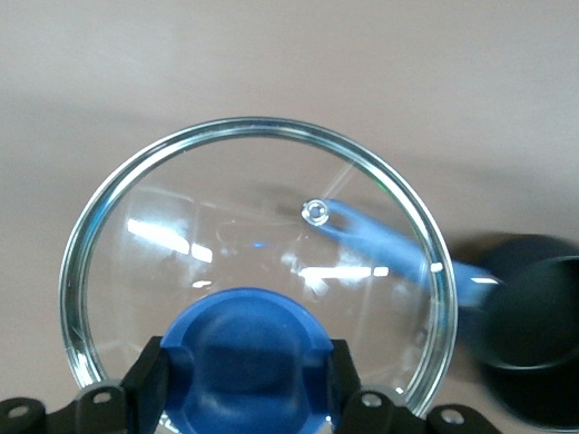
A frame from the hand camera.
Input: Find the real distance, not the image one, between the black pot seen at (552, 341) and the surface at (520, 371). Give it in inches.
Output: A straight line from the black pot seen at (552, 341) to the surface at (520, 371) would be 1.8 inches long.
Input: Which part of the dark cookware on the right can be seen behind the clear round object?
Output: Handle
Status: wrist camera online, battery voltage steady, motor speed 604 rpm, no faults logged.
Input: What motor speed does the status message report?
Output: The reported motor speed is 604 rpm.
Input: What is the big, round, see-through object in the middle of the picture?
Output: A glass lid
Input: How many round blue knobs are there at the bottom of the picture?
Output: One
